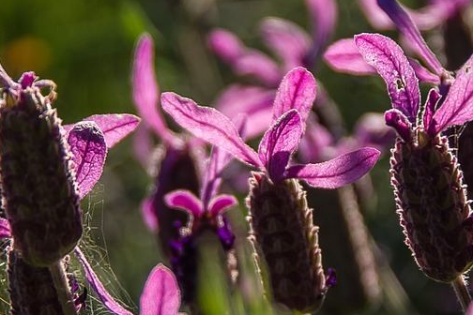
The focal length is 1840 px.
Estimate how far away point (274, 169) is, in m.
0.275
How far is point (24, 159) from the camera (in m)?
0.249
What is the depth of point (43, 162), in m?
0.249
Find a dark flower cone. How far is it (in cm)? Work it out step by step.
Position in the image: (36, 178)
Endpoints: (22, 90), (51, 264)
Span in pixels = √((51 − 22)² + (264 − 90)²) = 176 px
Actual span ≈ 2.4 cm
Distance from the camera = focal length × actual span / span in pixels = 1840 × 2.4 / 176 = 25.1 cm
